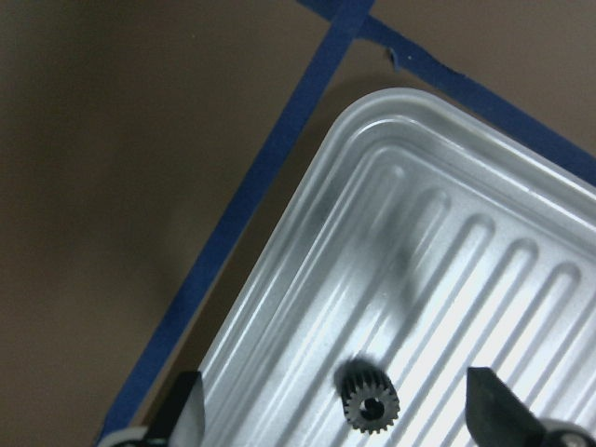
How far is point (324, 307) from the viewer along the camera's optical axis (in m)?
0.170

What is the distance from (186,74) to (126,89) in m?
0.023

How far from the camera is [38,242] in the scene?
169 mm

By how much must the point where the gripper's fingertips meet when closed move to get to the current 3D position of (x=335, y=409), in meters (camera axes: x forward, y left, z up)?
(0.015, -0.003, -0.017)

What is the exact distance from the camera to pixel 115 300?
0.171 m

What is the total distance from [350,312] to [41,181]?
0.425ft

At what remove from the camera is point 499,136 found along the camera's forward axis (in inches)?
6.07

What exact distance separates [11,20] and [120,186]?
7.2 cm

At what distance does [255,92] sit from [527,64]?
0.102 meters

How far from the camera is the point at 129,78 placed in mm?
161

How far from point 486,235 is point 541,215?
0.073ft

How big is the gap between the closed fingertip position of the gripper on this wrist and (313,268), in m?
0.041

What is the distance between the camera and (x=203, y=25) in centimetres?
16.0

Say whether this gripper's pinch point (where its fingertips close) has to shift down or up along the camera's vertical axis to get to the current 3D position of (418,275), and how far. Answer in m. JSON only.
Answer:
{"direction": "up", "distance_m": 0.038}

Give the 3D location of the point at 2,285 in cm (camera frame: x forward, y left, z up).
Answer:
(17.1, 11.8, -2.5)

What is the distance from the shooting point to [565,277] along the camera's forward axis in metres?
0.169

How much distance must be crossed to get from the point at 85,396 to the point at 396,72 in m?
0.178

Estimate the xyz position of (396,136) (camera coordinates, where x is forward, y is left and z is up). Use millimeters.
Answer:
(162, -36, 33)

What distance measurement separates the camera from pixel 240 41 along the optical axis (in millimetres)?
160

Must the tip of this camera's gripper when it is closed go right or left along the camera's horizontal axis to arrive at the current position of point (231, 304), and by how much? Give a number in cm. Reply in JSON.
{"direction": "left", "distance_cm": 3.9}

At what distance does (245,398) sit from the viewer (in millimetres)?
174

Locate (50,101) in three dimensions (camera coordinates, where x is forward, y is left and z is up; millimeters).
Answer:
(162, 94, 46)
